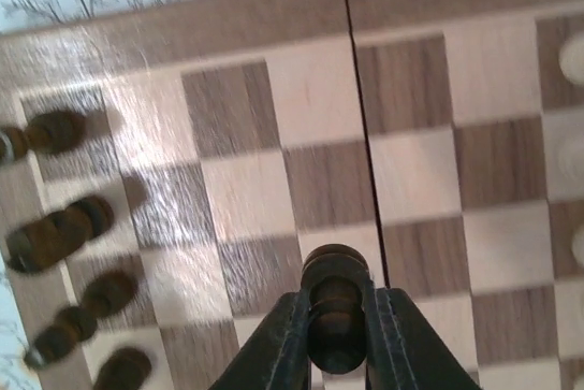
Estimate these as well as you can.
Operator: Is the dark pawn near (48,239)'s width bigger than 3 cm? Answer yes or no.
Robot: No.
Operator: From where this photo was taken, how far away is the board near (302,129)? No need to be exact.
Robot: The depth is 16 cm.
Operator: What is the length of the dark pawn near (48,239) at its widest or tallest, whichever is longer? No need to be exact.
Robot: Roughly 4 cm at its longest.
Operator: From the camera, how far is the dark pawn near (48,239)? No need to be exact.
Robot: It's 14 cm away.
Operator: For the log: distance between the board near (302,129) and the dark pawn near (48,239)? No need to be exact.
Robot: About 8 cm.
